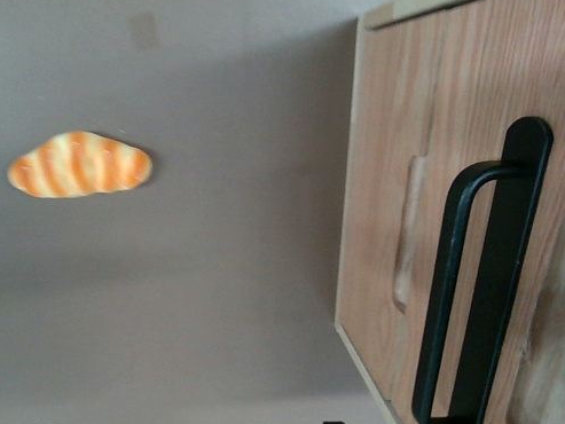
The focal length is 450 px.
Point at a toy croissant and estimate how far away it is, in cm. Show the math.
Position in the image: (79, 165)
Edge pixels: (8, 173), (147, 154)
Apparent span = √((147 − 8)² + (173 − 154)²) = 140 px
Real span ≈ 13.7 cm
Depth = focal length × real span ÷ apparent span = 450 × 13.7 ÷ 140 = 44.0 cm
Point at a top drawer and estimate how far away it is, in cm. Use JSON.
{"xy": [552, 181], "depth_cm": 19.9}
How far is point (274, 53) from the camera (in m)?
0.43
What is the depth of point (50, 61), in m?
0.42
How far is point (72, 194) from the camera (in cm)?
44.0
